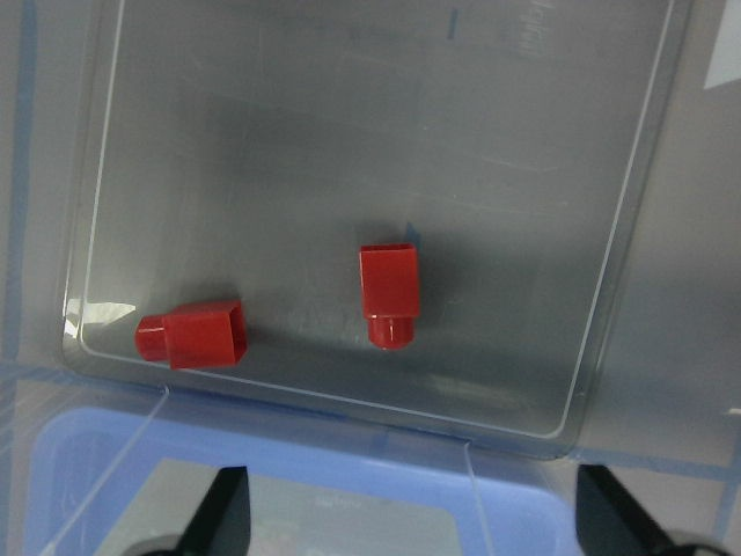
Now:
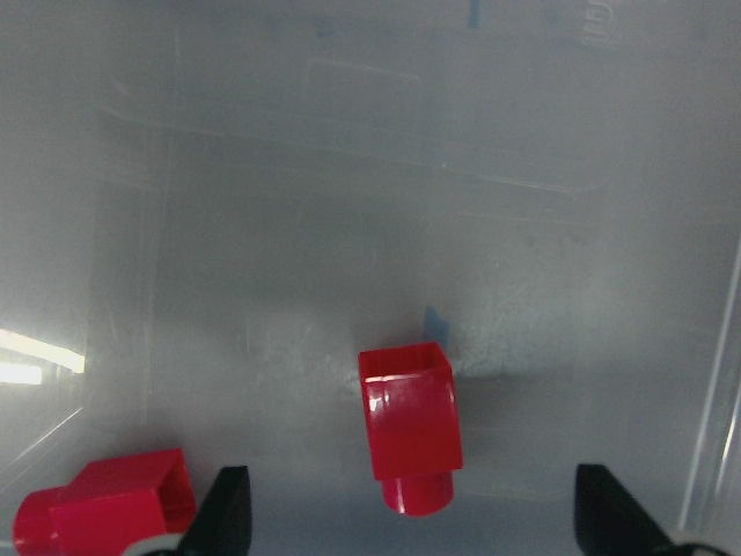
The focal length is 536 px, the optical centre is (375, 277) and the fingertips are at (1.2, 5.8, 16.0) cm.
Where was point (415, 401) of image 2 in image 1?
[392, 268]
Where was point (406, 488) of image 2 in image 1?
[384, 326]
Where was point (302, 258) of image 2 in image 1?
[328, 185]
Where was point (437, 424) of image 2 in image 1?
[404, 284]
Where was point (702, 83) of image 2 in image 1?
[600, 86]
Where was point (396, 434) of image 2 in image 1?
[378, 288]
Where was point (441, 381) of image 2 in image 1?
[409, 257]
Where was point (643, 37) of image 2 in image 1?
[561, 53]
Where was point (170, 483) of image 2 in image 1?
[235, 318]
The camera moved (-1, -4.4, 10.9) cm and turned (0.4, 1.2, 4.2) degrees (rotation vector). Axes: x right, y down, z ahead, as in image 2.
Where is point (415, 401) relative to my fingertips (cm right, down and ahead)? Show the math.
Same point in image 1: (392, 268)
Lens distortion: small
With the camera's turn undone = (392, 268) rotated by (-0.4, -1.2, -4.2) degrees = (380, 271)
Disparity in y = 271 - 401 = -130 px
Pixels from centre = 271 - 277 = -6 px
Depth = (focal length × move down - pixels from centre × move ahead) / disparity = (536 × (-4.4) - (-6) × 10.9) / (-130) = (-2358.4 - (-65.4)) / (-130) = -2293 / (-130) = 17.6 cm
Right of the camera = (x - centre x) × depth / focal length = (415 - 375) × 17.6 / 536 = 1.3 cm
Down from the camera = (y - centre y) × depth / focal length = (401 - 277) × 17.6 / 536 = 4.1 cm
From the fingertips = (right, down, depth) - fingertips = (1.3, 4.1, 17.6) - (1.2, 5.8, 16.0) = (0.1, -1.7, 1.6) cm
Would closing now pinch that exact spot? no
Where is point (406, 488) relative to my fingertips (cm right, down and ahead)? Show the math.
Same point in image 1: (384, 326)
Lens distortion: small
With the camera's turn undone = (384, 326) rotated by (-0.4, -1.2, -4.2) degrees = (376, 329)
Disparity in y = 329 - 488 = -159 px
Pixels from centre = 329 - 277 = 52 px
Depth = (focal length × move down - pixels from centre × move ahead) / disparity = (536 × (-4.4) - 52 × 10.9) / (-159) = (-2358.4 - 566.8) / (-159) = -2925.2 / (-159) = 18.4 cm
Right of the camera = (x - centre x) × depth / focal length = (406 - 375) × 18.4 / 536 = 1.1 cm
Down from the camera = (y - centre y) × depth / focal length = (488 - 277) × 18.4 / 536 = 7.2 cm
From the fingertips = (right, down, depth) - fingertips = (1.1, 7.2, 18.4) - (1.2, 5.8, 16.0) = (-0.1, 1.4, 2.4) cm
Would closing now pinch that exact spot? no
